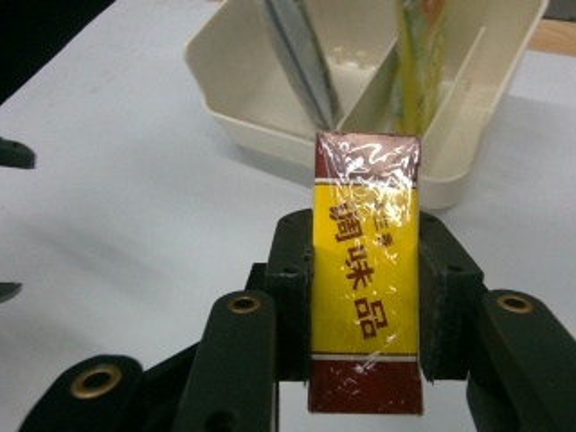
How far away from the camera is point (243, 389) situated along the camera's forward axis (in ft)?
0.171

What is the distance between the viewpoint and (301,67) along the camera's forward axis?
0.758ft

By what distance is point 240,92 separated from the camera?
362 millimetres

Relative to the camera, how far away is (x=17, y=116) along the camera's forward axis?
49.3 centimetres

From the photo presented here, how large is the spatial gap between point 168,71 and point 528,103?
0.372 metres

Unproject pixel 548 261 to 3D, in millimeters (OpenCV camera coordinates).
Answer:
(167, 30, 237)

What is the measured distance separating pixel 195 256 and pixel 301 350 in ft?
0.824

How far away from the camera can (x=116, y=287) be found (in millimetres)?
326

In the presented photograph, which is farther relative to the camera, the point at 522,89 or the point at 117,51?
the point at 117,51

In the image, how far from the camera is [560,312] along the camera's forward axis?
221mm

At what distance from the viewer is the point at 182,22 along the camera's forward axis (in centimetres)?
50.1

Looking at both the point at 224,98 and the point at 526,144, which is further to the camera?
the point at 224,98

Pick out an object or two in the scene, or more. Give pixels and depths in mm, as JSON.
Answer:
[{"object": "yellow-and-maroon wrapped seasoning box", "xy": [366, 270], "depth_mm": 90}]

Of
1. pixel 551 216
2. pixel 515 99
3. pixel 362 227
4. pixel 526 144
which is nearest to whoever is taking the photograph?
pixel 362 227

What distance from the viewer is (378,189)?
9.2 cm

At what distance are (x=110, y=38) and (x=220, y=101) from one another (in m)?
0.284

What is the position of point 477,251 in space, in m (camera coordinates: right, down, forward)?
(0.129, 0.024, 0.253)

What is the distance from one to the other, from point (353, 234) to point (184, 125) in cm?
34.5
